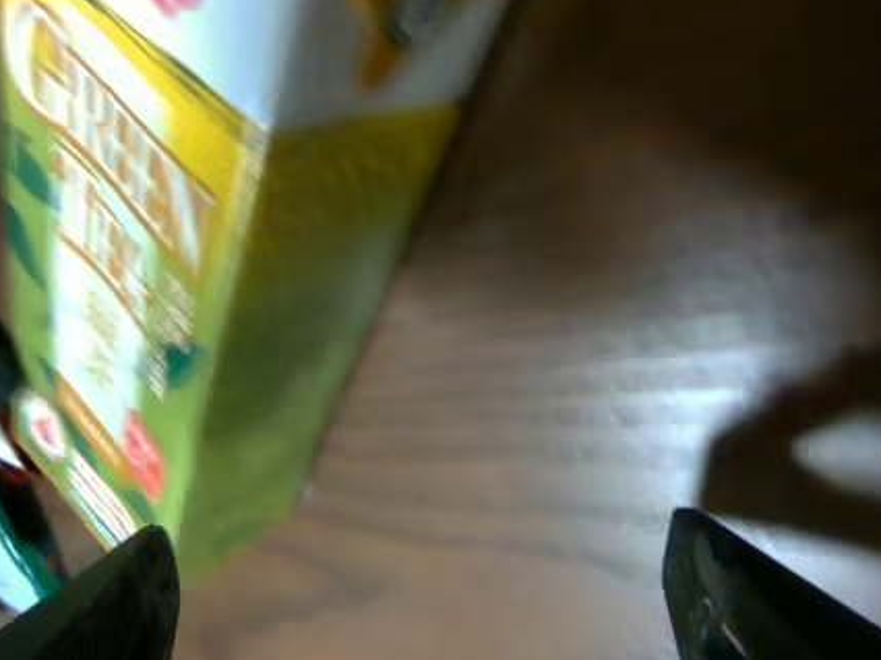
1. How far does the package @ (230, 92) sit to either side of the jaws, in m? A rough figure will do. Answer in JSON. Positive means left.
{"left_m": 0.02}
